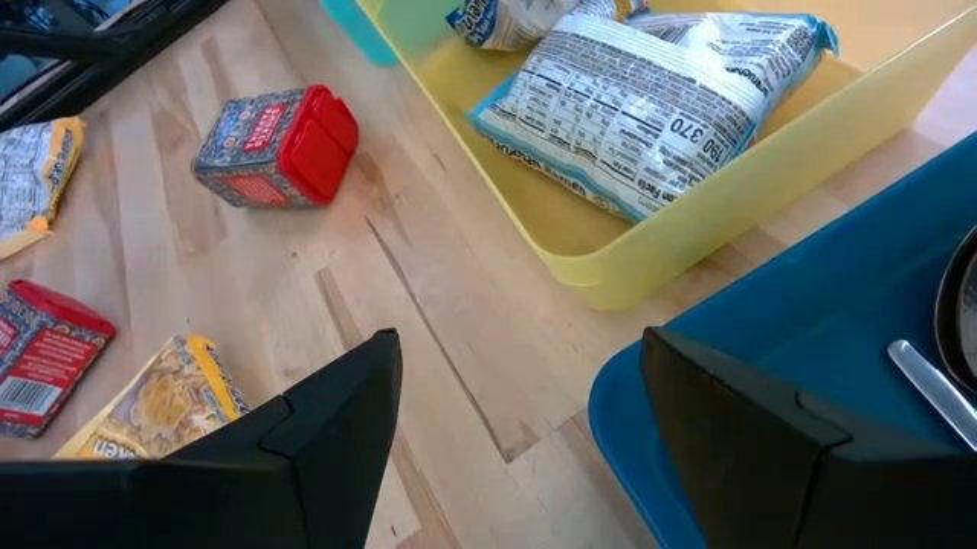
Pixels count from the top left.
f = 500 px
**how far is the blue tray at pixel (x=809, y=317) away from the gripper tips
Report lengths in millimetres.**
About 127 mm.

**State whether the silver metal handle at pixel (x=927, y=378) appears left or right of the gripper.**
Right.

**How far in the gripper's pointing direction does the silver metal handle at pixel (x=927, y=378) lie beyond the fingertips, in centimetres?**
About 4 cm.

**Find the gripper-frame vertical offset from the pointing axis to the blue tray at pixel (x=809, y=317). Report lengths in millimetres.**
23 mm down.

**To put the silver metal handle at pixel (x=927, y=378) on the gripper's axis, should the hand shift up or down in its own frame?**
Down.

